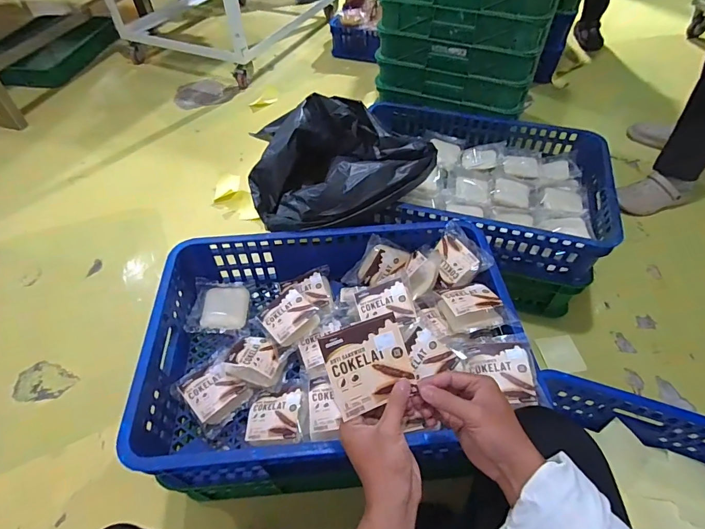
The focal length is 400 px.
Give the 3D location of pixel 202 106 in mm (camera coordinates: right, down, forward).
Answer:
(-620, -652, 1639)

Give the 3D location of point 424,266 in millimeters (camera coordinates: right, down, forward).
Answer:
(138, 3, 765)

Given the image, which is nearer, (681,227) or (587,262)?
(587,262)

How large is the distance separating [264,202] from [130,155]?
914 millimetres

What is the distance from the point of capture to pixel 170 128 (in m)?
1.544

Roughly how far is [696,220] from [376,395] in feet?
4.411

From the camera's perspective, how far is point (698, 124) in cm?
110.1

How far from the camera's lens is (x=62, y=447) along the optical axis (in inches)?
30.76

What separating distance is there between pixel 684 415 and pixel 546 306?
336mm

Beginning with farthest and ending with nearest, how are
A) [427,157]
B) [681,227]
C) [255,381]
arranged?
1. [681,227]
2. [427,157]
3. [255,381]

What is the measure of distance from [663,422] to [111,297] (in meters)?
1.246

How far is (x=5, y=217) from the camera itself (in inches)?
47.57

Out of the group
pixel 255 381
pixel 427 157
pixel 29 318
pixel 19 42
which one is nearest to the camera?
pixel 255 381

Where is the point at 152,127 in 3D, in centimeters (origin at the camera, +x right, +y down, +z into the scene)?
(-77.2, -52.8, 153.3)

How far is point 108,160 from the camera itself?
4.649 feet

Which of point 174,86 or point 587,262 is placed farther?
point 174,86

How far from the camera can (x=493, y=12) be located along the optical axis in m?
0.891

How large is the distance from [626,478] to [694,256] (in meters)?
0.897

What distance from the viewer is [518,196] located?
98.8cm

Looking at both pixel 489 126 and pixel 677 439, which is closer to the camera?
pixel 677 439

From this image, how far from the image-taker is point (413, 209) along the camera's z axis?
0.871m

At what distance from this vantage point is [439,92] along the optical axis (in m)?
1.059

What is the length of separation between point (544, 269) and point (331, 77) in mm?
1336
